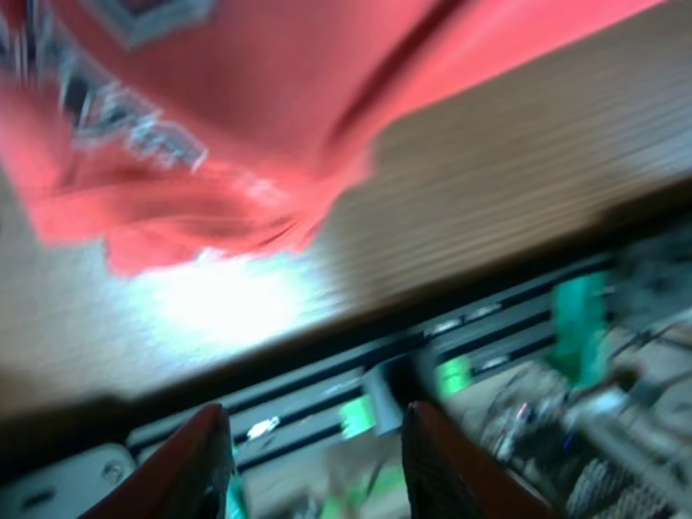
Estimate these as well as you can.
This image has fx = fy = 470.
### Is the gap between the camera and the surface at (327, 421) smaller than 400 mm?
yes

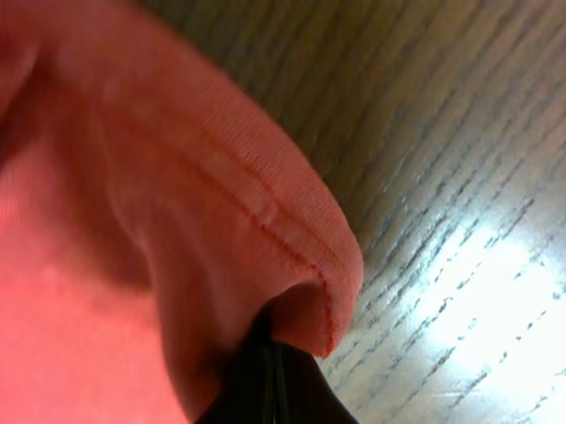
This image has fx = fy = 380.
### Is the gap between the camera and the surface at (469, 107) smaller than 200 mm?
yes

